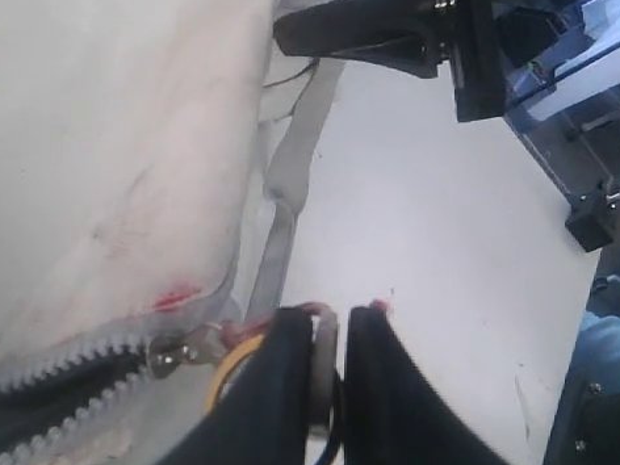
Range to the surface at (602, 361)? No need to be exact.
around 66 centimetres
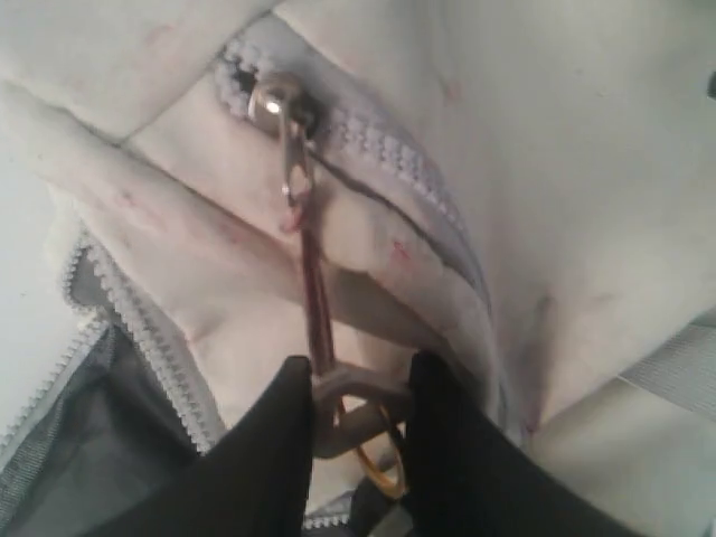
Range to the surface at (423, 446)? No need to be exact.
around 10 centimetres
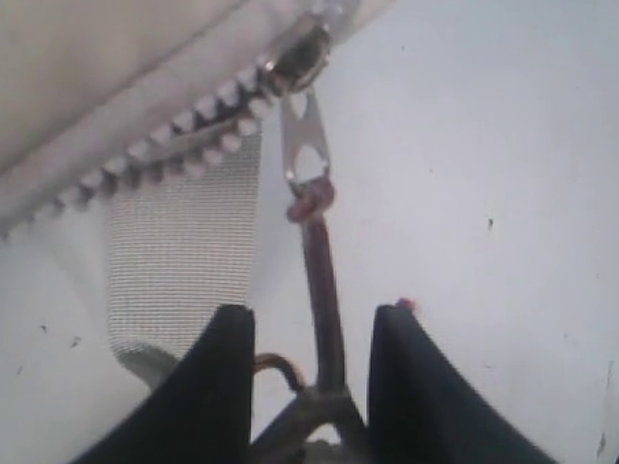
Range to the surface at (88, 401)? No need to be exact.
around 18 centimetres
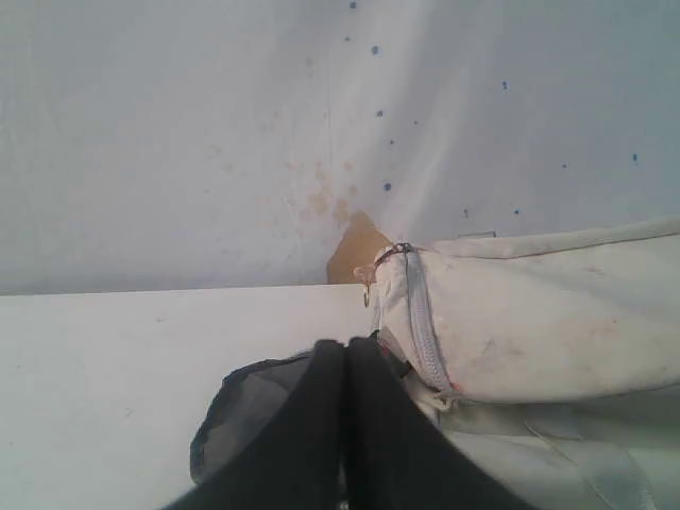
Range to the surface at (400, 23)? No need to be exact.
around 66 centimetres
